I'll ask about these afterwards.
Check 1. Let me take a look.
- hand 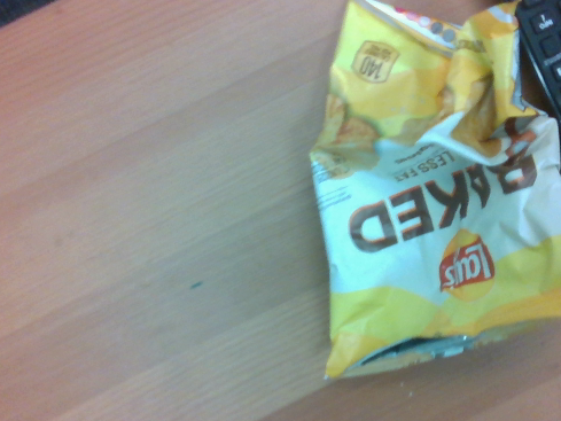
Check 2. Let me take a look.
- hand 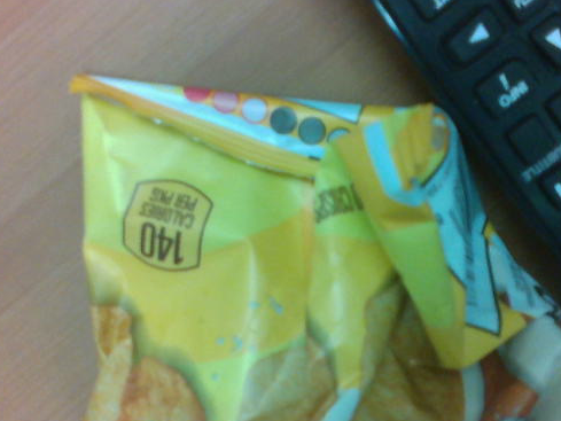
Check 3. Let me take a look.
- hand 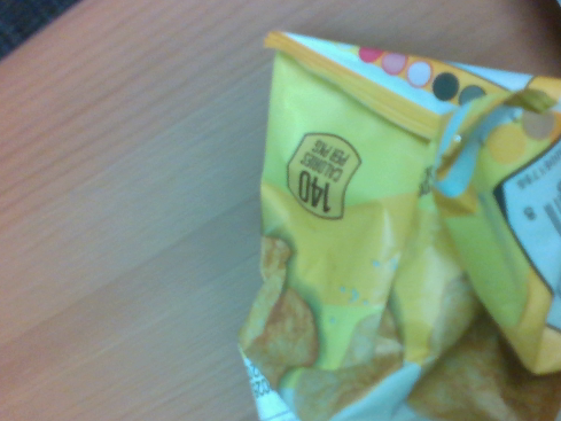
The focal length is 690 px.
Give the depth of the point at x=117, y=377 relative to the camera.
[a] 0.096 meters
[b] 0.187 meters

[b] 0.187 meters

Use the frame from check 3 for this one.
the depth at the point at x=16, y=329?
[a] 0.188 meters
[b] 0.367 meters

[a] 0.188 meters

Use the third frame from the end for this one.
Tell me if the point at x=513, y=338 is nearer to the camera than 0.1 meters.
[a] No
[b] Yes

[a] No

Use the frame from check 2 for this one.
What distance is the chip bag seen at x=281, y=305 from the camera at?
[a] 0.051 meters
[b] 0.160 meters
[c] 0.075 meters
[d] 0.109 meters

[d] 0.109 meters

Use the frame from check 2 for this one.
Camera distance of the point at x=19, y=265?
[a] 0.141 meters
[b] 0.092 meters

[a] 0.141 meters

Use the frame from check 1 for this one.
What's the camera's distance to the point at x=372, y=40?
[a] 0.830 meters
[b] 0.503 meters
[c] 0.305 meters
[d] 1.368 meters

[c] 0.305 meters

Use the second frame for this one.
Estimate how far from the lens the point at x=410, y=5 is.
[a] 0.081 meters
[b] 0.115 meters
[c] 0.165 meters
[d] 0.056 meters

[b] 0.115 meters

